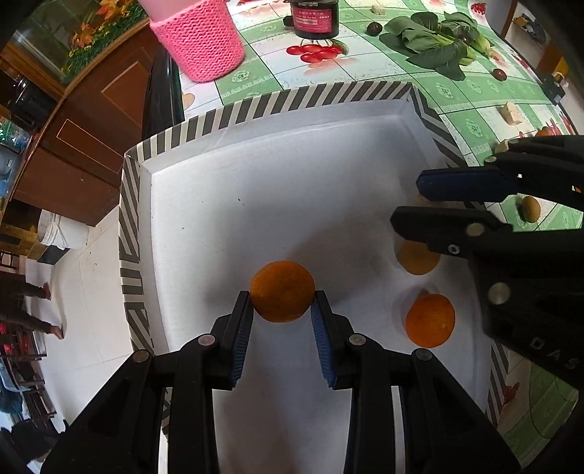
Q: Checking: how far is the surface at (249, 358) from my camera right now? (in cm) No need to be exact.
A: 12 cm
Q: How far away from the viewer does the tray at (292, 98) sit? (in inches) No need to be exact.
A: 5 in
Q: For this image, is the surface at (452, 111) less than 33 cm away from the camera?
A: yes
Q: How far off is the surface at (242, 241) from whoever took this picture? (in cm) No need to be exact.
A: 14 cm
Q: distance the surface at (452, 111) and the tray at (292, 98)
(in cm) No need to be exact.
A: 16 cm
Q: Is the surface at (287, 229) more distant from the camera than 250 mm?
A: no
